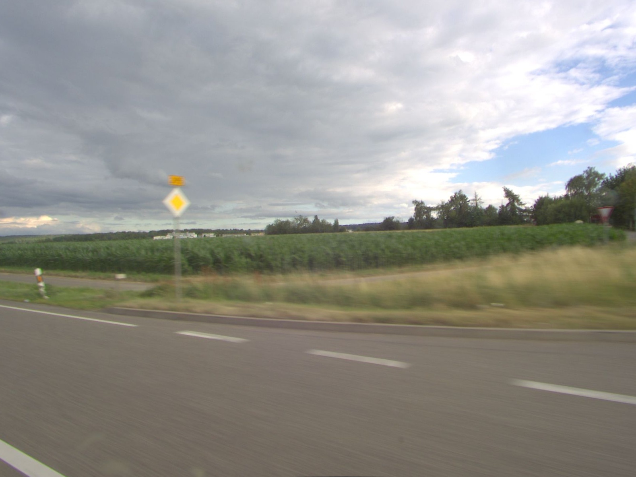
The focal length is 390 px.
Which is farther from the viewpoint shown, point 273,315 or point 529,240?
point 529,240

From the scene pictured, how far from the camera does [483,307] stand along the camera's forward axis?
861 cm

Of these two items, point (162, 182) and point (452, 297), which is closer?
point (452, 297)

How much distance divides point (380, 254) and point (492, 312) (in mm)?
15168

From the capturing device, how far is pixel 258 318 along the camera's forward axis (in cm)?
795

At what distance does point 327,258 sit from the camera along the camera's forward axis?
72.9 ft

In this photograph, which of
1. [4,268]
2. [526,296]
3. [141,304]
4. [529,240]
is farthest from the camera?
[4,268]

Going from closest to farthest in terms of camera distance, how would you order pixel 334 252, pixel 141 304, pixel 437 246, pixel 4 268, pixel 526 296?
1. pixel 526 296
2. pixel 141 304
3. pixel 334 252
4. pixel 437 246
5. pixel 4 268

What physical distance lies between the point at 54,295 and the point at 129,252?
1313 cm

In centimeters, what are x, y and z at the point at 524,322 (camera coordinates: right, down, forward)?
(365, 143, 667)

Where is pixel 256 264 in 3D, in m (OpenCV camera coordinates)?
(-3.40, 1.40, 21.96)

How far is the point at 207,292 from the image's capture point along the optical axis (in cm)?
1368

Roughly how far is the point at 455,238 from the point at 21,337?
2449cm

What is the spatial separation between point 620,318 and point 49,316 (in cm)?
1222

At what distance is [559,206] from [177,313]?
3213 inches

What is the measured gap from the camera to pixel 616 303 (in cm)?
812

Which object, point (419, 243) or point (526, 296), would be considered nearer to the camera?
point (526, 296)

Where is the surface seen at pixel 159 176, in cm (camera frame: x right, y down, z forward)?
(-405, -152, 1027)

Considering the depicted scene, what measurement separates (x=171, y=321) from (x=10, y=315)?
14.4ft

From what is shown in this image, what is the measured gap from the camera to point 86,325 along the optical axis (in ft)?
27.2

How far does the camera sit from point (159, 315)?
909cm

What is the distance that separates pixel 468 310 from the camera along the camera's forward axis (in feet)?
28.9

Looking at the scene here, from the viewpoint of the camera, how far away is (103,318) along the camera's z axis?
9115 millimetres
